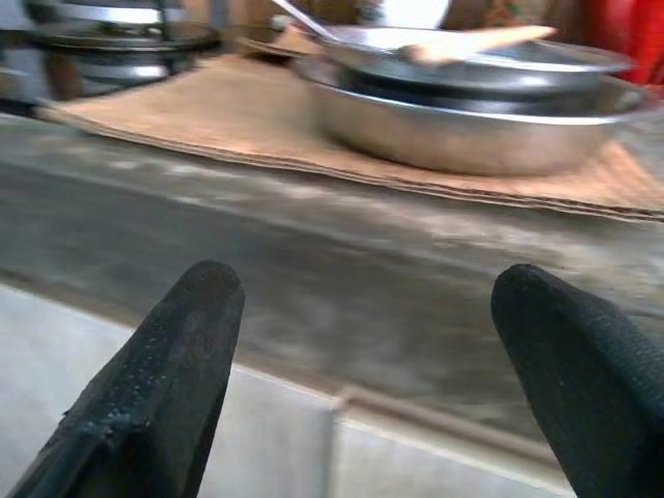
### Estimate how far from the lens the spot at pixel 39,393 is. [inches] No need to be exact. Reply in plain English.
I'd estimate 11 inches.

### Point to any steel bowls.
467,99

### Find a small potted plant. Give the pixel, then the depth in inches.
I don't see a small potted plant.

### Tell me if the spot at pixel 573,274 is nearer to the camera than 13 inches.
yes

